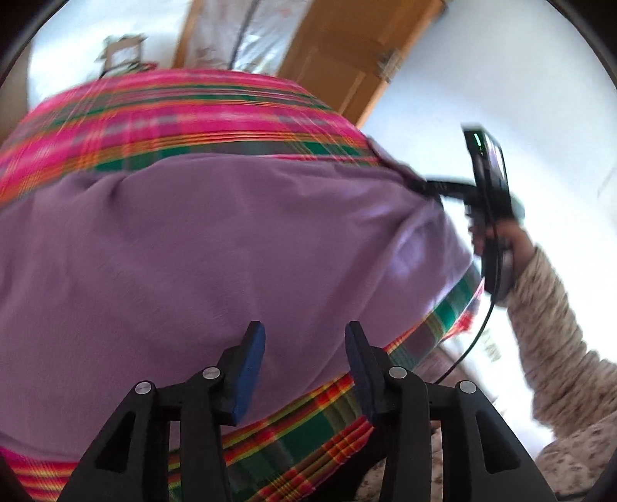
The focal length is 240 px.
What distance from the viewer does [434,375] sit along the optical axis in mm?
425

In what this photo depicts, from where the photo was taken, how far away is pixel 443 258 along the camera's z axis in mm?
279

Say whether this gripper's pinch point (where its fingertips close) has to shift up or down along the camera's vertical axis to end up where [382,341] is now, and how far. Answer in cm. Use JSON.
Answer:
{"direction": "down", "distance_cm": 2.6}

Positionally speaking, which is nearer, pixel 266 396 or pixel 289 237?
pixel 266 396

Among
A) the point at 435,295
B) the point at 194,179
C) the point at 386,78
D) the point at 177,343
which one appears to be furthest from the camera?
the point at 386,78

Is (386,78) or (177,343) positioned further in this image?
(386,78)

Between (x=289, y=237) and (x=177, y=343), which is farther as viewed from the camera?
(x=289, y=237)

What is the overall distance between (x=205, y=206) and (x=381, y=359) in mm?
149

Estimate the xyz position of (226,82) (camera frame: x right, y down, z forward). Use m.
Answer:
(-0.182, -0.408, 0.392)

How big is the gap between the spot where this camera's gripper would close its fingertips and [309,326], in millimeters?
24

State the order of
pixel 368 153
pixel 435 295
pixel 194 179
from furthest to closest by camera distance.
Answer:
pixel 368 153
pixel 435 295
pixel 194 179

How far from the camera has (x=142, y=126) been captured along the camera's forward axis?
212mm

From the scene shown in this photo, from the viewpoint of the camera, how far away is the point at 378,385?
0.072 meters

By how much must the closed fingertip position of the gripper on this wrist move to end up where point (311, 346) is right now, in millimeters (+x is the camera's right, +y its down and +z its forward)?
(2, 17, 17)

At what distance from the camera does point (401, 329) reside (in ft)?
0.630

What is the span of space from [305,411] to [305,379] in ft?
0.070

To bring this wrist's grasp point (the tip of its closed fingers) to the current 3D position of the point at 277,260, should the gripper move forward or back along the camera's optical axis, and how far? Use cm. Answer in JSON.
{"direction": "forward", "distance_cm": 3.6}

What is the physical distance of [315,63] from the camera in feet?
3.542

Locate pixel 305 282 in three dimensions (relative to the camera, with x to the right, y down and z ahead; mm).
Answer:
(-2, 11, 168)

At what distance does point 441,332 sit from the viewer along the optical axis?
0.216m

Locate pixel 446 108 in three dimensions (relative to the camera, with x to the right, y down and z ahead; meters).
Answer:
(0.678, -0.771, 0.828)

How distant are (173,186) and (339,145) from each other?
0.303 m

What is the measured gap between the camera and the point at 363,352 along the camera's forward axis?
9.1cm

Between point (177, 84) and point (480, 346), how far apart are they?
153.7 centimetres

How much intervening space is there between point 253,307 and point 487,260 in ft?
0.894

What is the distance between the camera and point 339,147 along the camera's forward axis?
0.362 meters

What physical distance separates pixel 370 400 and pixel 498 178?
28.2cm
